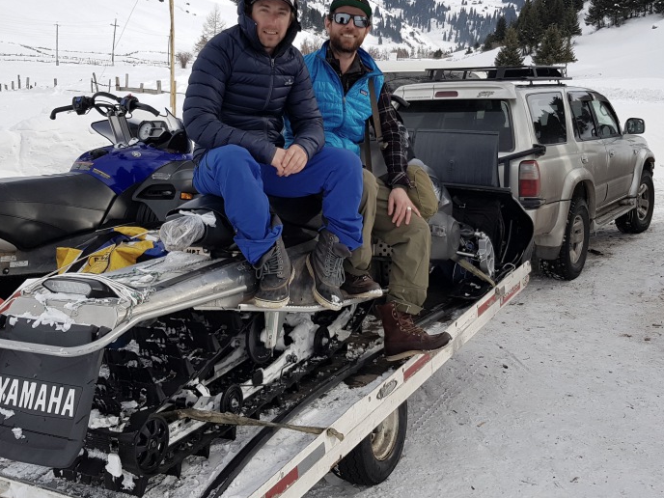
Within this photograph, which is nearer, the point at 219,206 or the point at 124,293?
the point at 124,293

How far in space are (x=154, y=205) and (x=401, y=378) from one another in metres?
1.79

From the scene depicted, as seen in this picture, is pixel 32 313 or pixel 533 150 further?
pixel 533 150

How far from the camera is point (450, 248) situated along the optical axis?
428 centimetres

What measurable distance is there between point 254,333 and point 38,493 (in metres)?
1.00

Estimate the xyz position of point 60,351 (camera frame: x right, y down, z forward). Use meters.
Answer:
(-0.80, 0.30, 1.98)

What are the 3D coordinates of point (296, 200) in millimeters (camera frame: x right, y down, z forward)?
(-171, -241, 3184)

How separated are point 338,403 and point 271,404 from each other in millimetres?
302

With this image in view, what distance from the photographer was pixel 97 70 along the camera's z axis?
49.9 metres

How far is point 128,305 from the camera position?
2.08m

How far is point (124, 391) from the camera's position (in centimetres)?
248

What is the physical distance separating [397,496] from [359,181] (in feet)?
5.01

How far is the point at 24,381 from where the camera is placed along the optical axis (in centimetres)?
212

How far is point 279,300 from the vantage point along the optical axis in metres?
2.67

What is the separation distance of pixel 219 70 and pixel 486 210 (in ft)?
11.8

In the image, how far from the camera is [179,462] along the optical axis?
2366 mm

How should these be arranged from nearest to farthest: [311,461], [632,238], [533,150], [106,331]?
[106,331] < [311,461] < [533,150] < [632,238]

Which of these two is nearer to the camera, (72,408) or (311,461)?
(72,408)

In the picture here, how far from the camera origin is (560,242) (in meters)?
6.17

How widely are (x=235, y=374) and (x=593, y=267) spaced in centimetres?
523

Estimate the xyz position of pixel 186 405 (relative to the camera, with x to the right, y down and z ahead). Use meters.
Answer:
(-0.57, 0.61, 2.61)

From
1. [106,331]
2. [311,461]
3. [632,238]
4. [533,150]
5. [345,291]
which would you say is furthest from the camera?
[632,238]

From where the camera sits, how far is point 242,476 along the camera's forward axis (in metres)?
2.34
